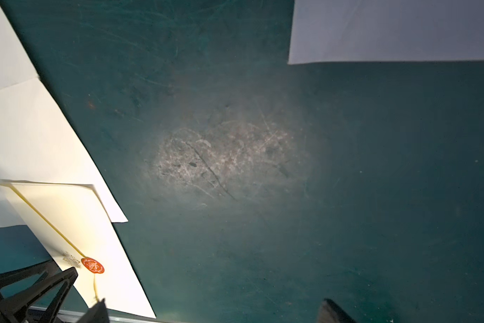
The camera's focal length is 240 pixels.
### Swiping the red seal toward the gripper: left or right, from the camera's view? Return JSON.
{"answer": "right"}

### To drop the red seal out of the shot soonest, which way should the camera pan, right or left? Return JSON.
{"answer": "right"}

